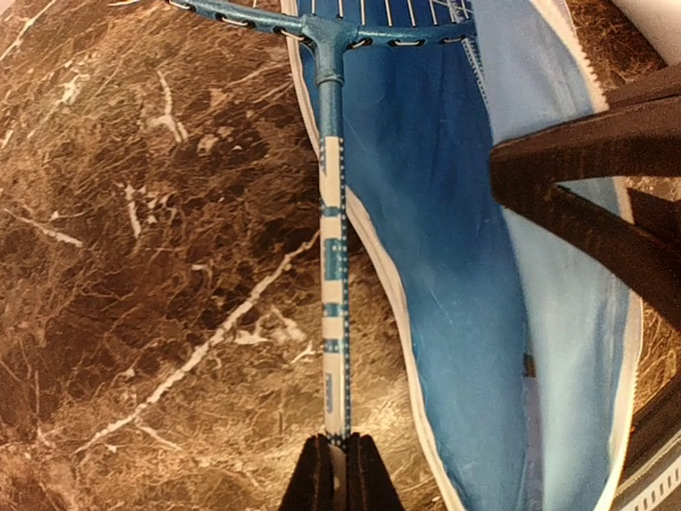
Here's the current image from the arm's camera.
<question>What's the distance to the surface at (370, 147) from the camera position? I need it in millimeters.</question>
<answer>Approx. 210 mm.</answer>
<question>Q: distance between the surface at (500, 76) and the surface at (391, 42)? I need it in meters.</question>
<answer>Approx. 0.05 m.</answer>
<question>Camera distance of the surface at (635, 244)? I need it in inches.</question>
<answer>Approx. 3 in.</answer>
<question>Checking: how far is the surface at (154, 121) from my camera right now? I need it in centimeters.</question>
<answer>Approx. 23 cm.</answer>
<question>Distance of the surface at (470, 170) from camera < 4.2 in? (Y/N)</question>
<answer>N.</answer>
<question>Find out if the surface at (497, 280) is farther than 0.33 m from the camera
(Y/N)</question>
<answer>N.</answer>
